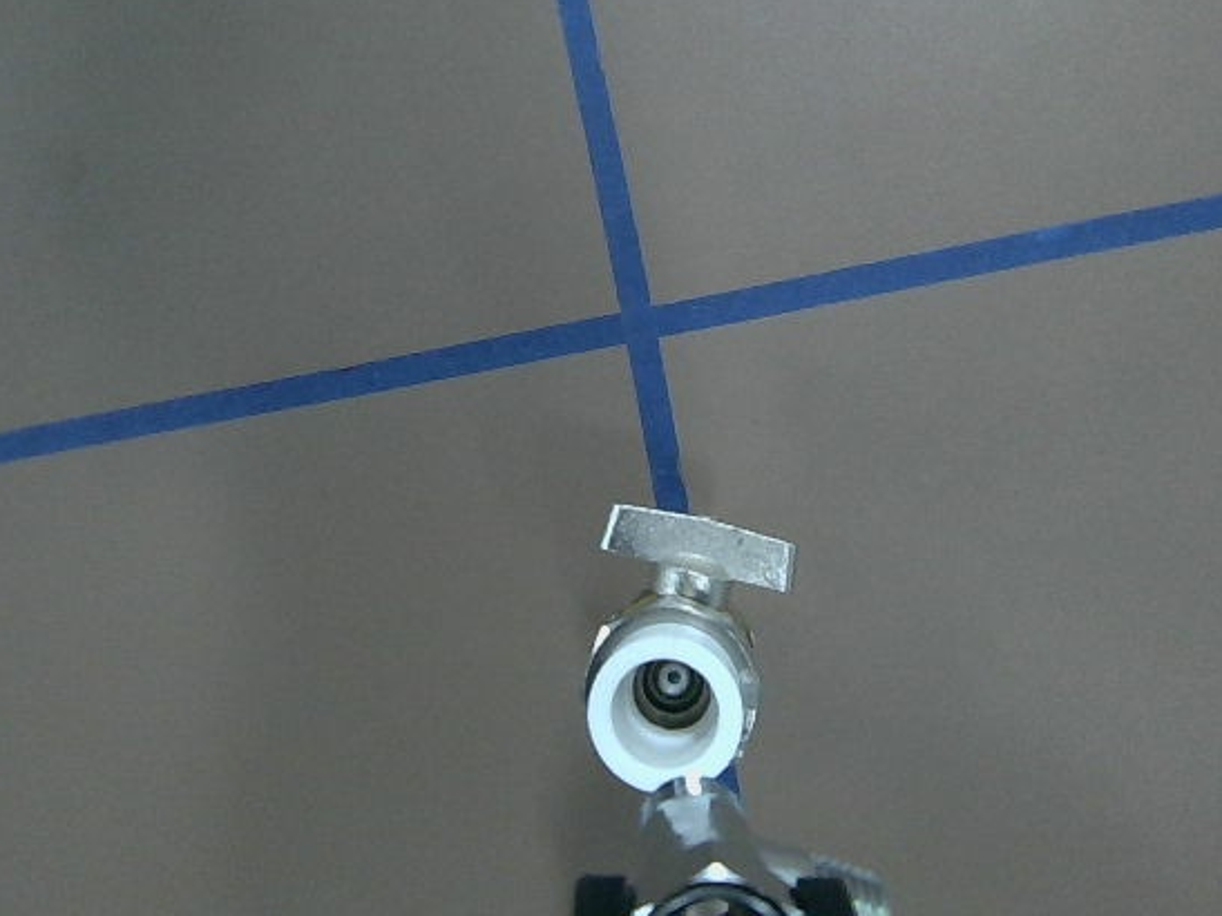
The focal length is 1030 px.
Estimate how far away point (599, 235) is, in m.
0.324
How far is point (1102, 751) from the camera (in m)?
0.297
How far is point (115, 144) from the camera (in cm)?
34.4
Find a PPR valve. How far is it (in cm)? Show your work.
Pixel: (673, 680)
Opposite edges: (638, 787), (707, 519)
Apparent size = sqrt((707 - 638)^2 + (787 - 519)^2) = 277 px
Real size ≈ 6.8 cm
Depth = focal length * real size / apparent size = 1030 * 6.8 / 277 = 25.3 cm
